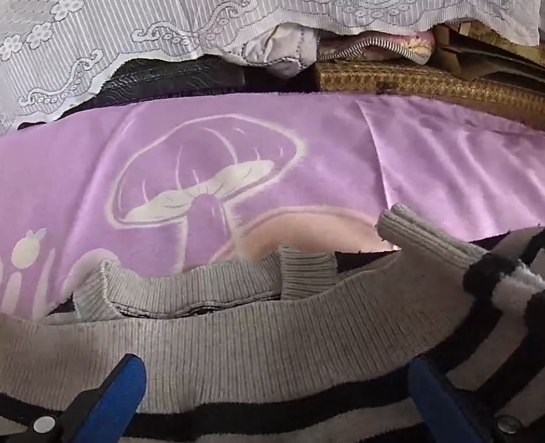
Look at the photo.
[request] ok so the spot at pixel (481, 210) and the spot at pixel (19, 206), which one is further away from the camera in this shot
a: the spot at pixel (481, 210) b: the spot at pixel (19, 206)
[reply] b: the spot at pixel (19, 206)
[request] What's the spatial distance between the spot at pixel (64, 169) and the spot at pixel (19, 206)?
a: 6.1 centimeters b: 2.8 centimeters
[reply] a: 6.1 centimeters
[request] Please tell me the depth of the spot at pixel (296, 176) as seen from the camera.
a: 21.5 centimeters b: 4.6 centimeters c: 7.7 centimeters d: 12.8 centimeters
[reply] a: 21.5 centimeters
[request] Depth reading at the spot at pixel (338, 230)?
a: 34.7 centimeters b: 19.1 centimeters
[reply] b: 19.1 centimeters
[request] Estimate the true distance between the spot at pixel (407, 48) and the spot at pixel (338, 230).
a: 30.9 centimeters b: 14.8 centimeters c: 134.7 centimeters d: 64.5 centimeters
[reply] a: 30.9 centimeters
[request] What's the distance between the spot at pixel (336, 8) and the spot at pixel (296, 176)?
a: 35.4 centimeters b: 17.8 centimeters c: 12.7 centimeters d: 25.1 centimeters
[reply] d: 25.1 centimeters
